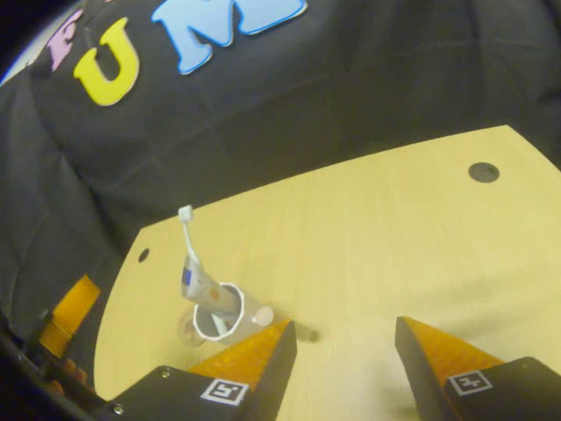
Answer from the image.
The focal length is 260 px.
[INFO] distance from camera to pixel <498, 189>: 0.267 m
[INFO] cup pixel: <218, 321>
